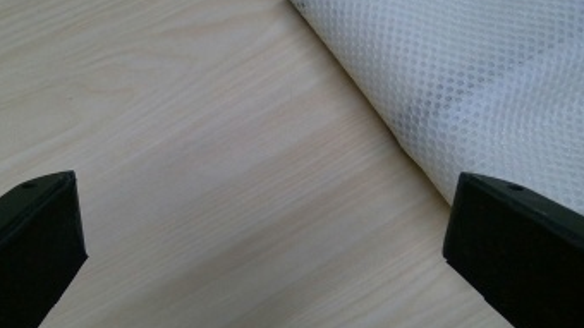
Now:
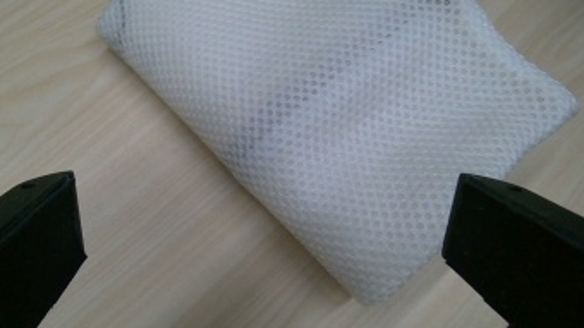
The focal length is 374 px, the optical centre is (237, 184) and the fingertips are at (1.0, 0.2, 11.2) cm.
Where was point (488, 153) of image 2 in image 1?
out of view
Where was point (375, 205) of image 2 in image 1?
[557, 189]
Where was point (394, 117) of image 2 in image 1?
out of view
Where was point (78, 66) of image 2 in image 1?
[253, 12]
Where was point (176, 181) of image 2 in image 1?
[336, 135]
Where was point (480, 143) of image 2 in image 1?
out of view
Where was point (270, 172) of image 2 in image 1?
[439, 147]
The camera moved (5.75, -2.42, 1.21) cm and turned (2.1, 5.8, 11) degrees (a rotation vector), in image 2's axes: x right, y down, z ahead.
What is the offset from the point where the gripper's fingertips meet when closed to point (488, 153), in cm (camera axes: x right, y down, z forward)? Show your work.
Same point in image 1: out of view, so can't triangulate
Estimated depth ≈ 15.4 cm
Right of the camera ≈ 10.5 cm
Down from the camera ≈ -1.3 cm
Offset = (right, down, depth) - fingertips = (10.5, -1.3, 15.4) - (1.0, 0.2, 11.2) = (9.5, -1.5, 4.2) cm
Between the fingers? no
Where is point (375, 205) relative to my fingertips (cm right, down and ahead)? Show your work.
Same point in image 1: (557, 189)
Lens distortion: small
Without the rotation = (557, 189) rotated by (-2.1, -5.8, -11) degrees = (493, 149)
Disparity in x = 493 - 375 = 118 px
Pixels from centre = 493 - 237 = 256 px
Depth = (focal length · move right - pixels from centre · move ahead) / disparity = (374 · 5.75 - 256 · 1.21) / 118 = (2150.5 - 309.76) / 118 = 1840.74 / 118 = 15.6 cm
Right of the camera = (x - centre x) · depth / focal length = (375 - 237) · 15.6 / 374 = 5.8 cm
Down from the camera = (y - centre y) · depth / focal length = (205 - 184) · 15.6 / 374 = 0.9 cm
Offset = (right, down, depth) - fingertips = (5.8, 0.9, 15.6) - (1.0, 0.2, 11.2) = (4.8, 0.7, 4.4) cm
Between the fingers? no
